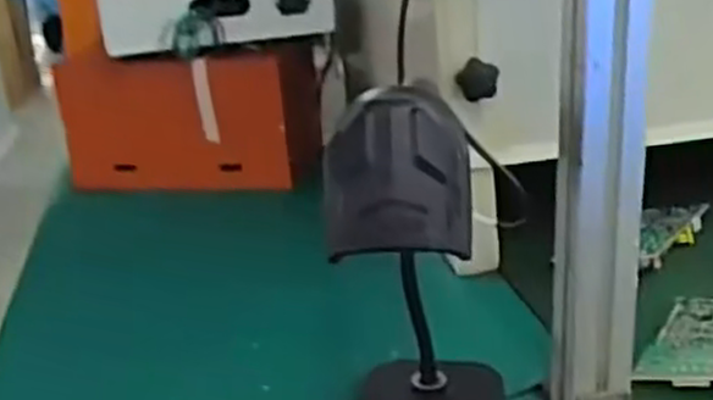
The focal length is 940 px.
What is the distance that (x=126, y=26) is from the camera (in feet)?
3.422

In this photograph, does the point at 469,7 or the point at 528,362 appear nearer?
the point at 528,362

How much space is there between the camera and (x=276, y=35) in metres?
1.097

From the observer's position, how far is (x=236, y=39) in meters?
1.074

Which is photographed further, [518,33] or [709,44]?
[709,44]

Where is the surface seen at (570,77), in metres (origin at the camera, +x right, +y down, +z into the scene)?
(0.127, -0.073, 0.556)

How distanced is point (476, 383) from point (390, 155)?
262 millimetres

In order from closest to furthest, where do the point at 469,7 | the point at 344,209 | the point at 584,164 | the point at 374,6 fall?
the point at 344,209, the point at 584,164, the point at 469,7, the point at 374,6

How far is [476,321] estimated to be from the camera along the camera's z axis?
0.758 m

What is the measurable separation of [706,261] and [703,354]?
0.175 metres

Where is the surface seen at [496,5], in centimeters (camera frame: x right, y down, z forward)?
(11.5, -16.0, 77.7)

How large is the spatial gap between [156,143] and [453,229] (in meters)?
0.747

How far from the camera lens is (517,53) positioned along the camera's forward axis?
791mm

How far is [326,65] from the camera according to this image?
3.980 feet

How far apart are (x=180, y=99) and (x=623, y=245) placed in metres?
0.697

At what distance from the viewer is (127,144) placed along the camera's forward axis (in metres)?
1.137

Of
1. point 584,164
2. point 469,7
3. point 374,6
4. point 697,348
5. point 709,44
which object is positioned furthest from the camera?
point 374,6

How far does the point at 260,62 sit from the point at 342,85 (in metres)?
0.158

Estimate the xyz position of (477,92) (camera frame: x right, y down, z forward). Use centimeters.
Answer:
(10.1, -9.0, 78.3)

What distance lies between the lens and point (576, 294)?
57.6 centimetres

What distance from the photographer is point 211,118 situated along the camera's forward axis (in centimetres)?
110.3

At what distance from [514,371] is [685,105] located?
0.421 meters
